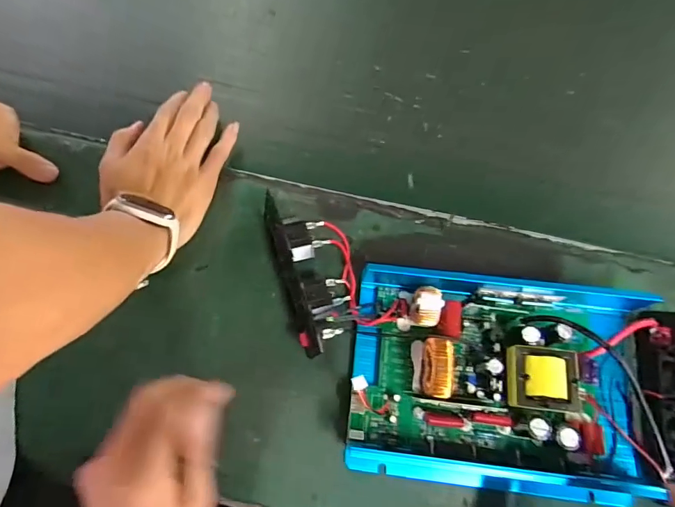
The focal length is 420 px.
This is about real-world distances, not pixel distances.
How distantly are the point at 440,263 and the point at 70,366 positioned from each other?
340 mm

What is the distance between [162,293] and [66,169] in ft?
0.575

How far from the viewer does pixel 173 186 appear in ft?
1.216

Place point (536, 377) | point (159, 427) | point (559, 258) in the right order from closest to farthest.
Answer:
point (159, 427) → point (536, 377) → point (559, 258)

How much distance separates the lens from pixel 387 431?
32.1cm

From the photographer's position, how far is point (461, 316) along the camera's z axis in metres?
0.336

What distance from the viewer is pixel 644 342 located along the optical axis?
35.2 centimetres

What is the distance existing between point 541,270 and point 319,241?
0.203m

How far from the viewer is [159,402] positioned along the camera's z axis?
0.261 metres

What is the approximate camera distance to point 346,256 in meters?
0.384

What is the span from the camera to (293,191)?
0.413m

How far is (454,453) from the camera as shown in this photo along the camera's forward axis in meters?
0.318

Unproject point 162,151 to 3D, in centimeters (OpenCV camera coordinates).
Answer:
(-15.9, -9.2, 37.3)

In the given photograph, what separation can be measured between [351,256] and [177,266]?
6.31 inches

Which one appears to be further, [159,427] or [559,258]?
[559,258]

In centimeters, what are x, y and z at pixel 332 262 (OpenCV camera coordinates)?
(-0.6, 0.8, 38.8)

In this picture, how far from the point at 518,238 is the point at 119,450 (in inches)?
14.13

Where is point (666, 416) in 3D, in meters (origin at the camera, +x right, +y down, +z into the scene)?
(0.235, 0.117, 0.318)

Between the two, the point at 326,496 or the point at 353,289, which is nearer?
the point at 326,496

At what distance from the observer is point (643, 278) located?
0.399m

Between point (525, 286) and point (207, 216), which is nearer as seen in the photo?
point (525, 286)

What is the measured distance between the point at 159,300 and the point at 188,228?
0.070m

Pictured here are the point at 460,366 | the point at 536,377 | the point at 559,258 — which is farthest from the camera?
the point at 559,258
